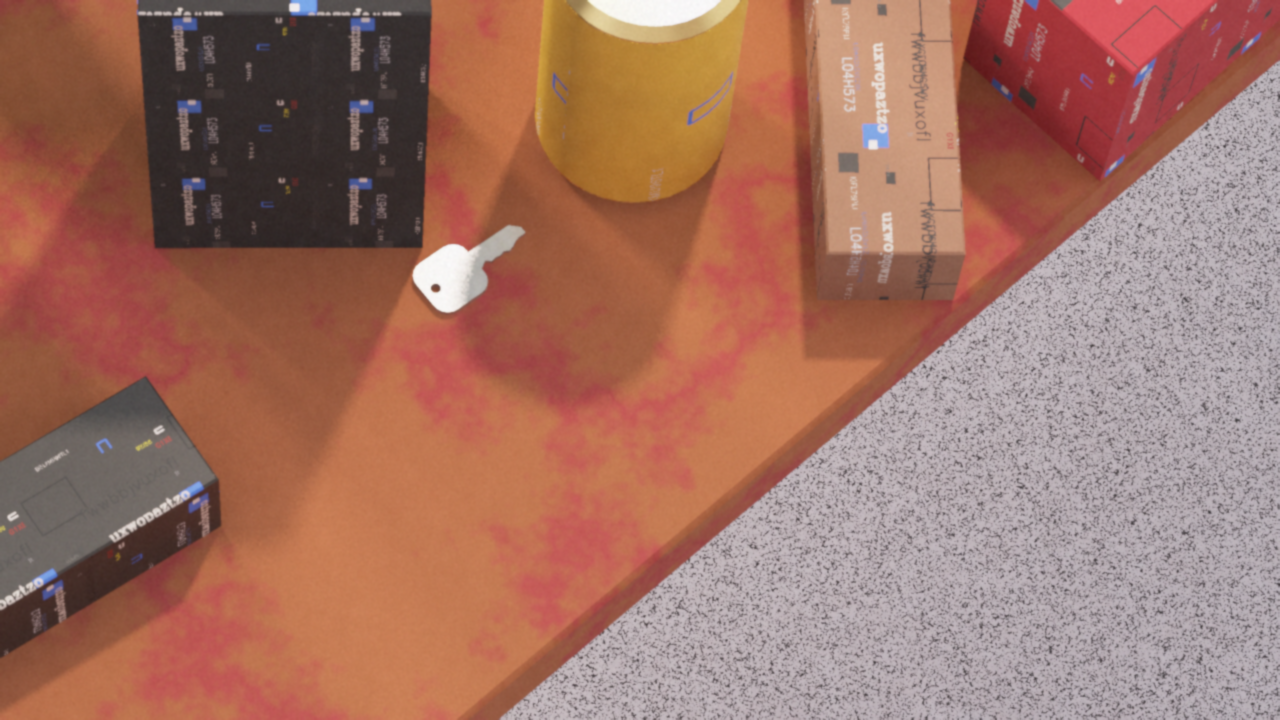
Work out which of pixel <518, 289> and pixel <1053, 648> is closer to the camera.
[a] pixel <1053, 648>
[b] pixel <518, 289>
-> b
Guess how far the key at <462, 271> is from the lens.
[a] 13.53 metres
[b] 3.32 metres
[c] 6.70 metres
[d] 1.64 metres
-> d
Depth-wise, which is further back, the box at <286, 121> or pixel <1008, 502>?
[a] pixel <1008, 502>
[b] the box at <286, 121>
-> a
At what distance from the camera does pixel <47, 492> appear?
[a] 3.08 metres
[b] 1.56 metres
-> b
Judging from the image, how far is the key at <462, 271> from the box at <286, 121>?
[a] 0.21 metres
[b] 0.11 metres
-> b
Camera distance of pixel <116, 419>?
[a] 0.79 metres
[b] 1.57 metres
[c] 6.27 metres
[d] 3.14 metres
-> b
